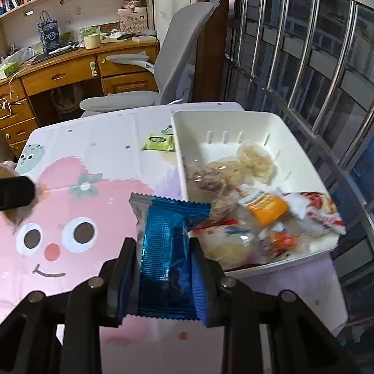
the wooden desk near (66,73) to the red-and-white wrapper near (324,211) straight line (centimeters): 127
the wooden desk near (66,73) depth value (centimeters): 89
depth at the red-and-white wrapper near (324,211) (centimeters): 25
